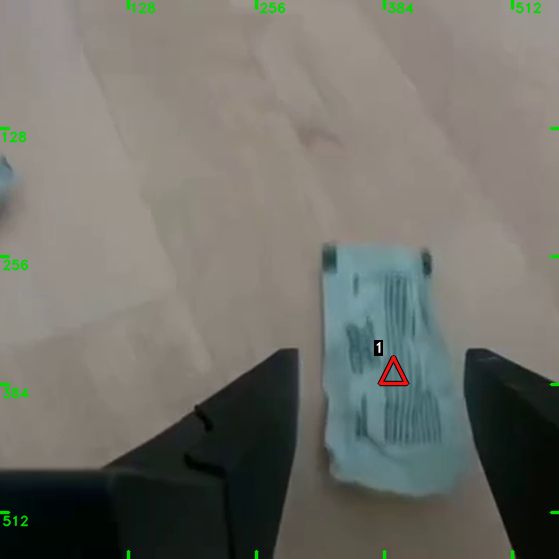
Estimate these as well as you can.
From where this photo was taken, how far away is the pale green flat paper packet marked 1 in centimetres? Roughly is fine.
12 cm
